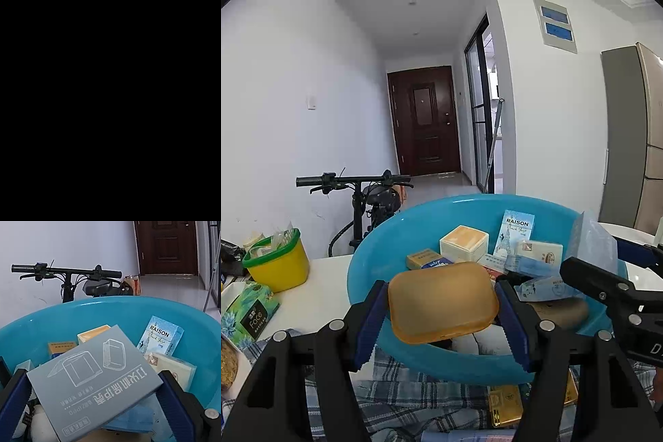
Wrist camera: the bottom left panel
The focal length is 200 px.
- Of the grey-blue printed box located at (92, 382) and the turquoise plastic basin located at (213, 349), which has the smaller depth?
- the grey-blue printed box
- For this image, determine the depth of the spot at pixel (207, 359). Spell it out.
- twenty-three centimetres
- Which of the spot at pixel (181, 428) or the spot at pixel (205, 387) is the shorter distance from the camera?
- the spot at pixel (181, 428)
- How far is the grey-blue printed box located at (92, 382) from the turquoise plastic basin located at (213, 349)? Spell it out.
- eighteen centimetres
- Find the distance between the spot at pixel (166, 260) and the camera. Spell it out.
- three hundred seventy-one centimetres
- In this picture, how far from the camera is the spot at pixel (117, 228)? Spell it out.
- two hundred sixty-three centimetres
